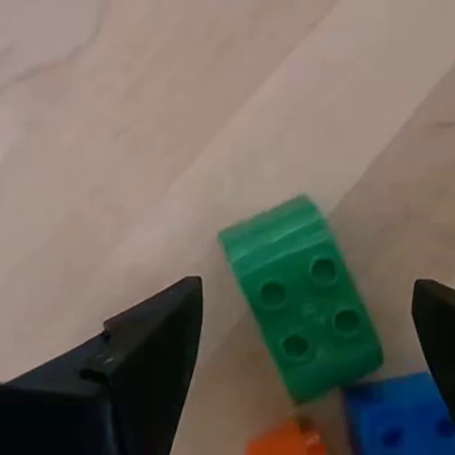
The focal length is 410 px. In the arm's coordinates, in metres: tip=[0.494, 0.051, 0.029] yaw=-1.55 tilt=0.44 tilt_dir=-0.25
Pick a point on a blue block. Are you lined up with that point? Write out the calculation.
Blue block: pixel (401, 424)
Going straight down, the gripper lands at: (298, 298)
Gap right in the picture ≈ 0.032 m
Gap up in the picture ≈ -0.039 m
Picture right, in the arm's axes = (cos(yaw), sin(yaw)) = (cos(-1.55), sin(-1.55)) = (0.021, -1.000)
Picture up, in the arm's axes = (-sin(yaw), cos(yaw)) = (1.000, 0.021)
Move = gap right · picture right + gap up · picture up = 0.032 · (0.021, -1.000) + (-0.039) · (1.000, 0.021) = (-0.038, -0.033) m
Goal = tip + move = (0.494, 0.051) + (-0.038, -0.033) = (0.456, 0.018) m
Distance to move = √((-0.038)² + (-0.033)²) = 0.050 m
Lined up (within 0.02 m)? 0.050 ≥ 0.02, so no
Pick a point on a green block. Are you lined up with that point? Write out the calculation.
Green block: pixel (286, 260)
Going straight down, the gripper lands at: (298, 298)
Gap right in the picture ≈ -0.003 m
Gap up in the picture ≈ 0.011 m
Picture right, in the arm's axes = (cos(yaw), sin(yaw)) = (cos(-1.55), sin(-1.55)) = (0.021, -1.000)
Picture up, in the arm's axes = (-sin(yaw), cos(yaw)) = (1.000, 0.021)
Move = gap right · picture right + gap up · picture up = -0.003 · (0.021, -1.000) + 0.011 · (1.000, 0.021) = (0.011, 0.003) m
Goal = tip + move = (0.494, 0.051) + (0.011, 0.003) = (0.505, 0.054) m
Distance to move = √(0.011² + 0.003²) = 0.011 m
Lined up (within 0.02 m)? 0.011 < 0.02, so yes
